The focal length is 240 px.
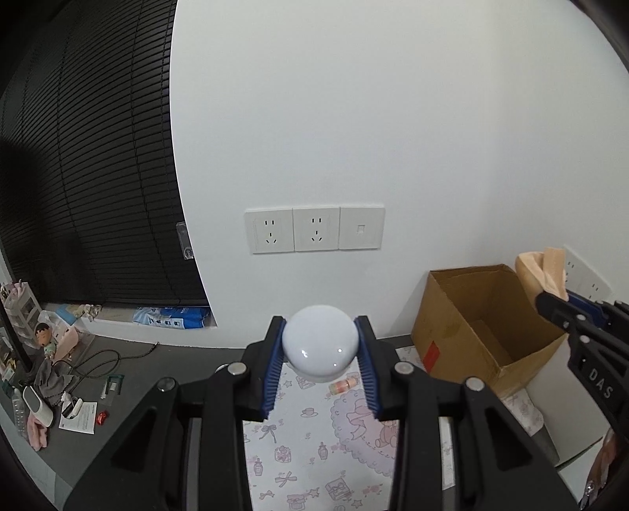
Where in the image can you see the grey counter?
[130, 393]

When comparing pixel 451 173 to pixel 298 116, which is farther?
pixel 451 173

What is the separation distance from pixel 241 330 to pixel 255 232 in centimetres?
27.2

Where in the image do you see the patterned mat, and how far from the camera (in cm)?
(315, 452), 35.7 cm

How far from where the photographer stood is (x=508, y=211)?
1.498 ft

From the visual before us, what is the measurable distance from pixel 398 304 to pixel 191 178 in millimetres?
525

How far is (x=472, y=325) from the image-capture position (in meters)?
0.612

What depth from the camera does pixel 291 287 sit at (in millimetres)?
503

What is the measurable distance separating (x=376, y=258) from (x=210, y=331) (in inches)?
17.27

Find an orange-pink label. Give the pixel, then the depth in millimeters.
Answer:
(344, 384), 498 millimeters

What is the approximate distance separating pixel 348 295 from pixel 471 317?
16.51 inches

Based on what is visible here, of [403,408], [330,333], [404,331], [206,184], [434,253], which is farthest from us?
[404,331]

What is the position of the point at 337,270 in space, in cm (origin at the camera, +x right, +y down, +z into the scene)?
(3.5, 2.1, 49.2)

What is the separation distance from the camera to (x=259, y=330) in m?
0.562

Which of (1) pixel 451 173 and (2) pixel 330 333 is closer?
(2) pixel 330 333

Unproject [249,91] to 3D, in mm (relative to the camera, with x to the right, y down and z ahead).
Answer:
(-112, -264, 301)

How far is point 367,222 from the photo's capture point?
43.9 centimetres

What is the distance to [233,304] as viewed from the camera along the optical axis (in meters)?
0.511

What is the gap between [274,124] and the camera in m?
0.336

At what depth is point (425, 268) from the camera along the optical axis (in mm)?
514
